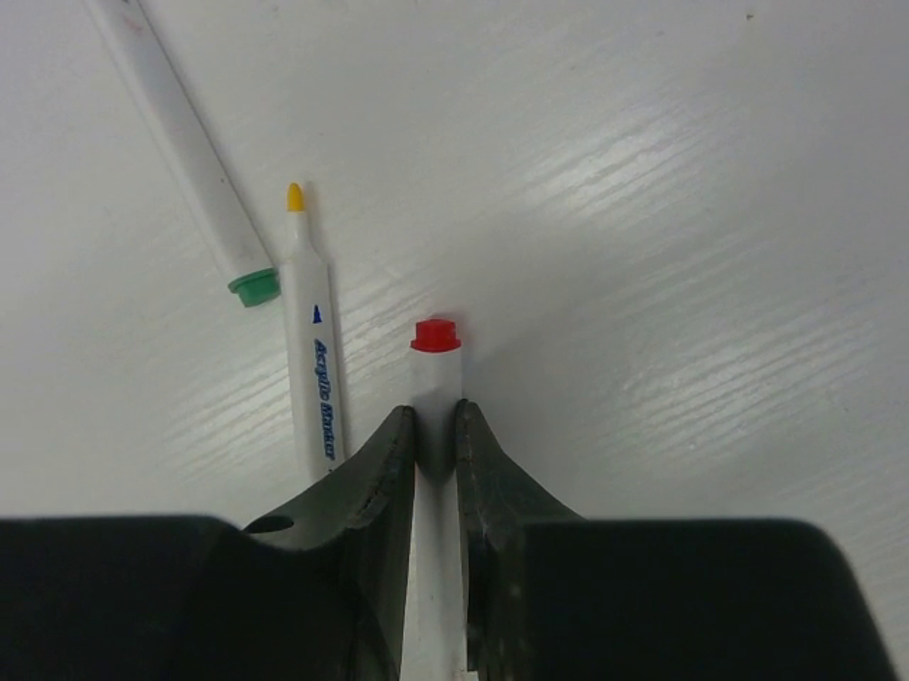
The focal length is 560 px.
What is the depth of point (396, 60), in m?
0.14
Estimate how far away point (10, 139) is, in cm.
15.6
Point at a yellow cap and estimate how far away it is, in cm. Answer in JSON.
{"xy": [294, 195], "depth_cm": 14.4}
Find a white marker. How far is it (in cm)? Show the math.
Pixel: (137, 53)
Opposite edges: (163, 157), (207, 135)
Span in pixels = √((207 − 163)² + (157 − 135)²) = 49 px
Physical span ≈ 1.3 cm
Depth = focal length × physical span ÷ span in pixels = 560 × 1.3 ÷ 49 = 14.9 cm
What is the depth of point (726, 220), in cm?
13.6
